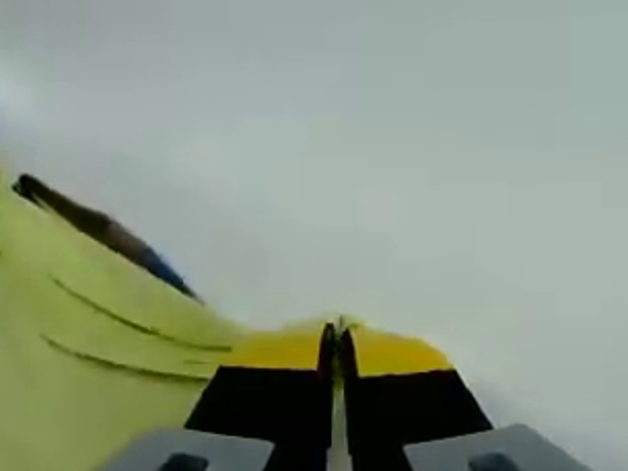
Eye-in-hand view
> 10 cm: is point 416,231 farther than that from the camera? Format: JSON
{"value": true}
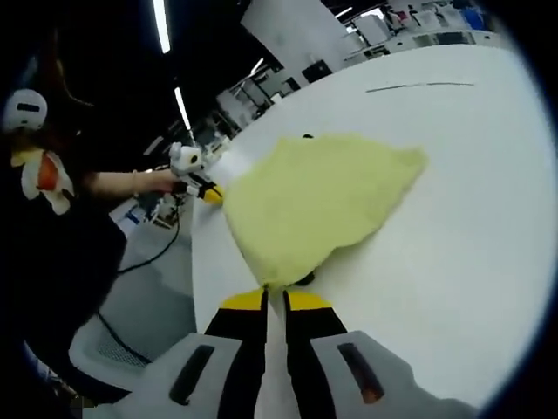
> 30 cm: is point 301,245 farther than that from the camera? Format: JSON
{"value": false}
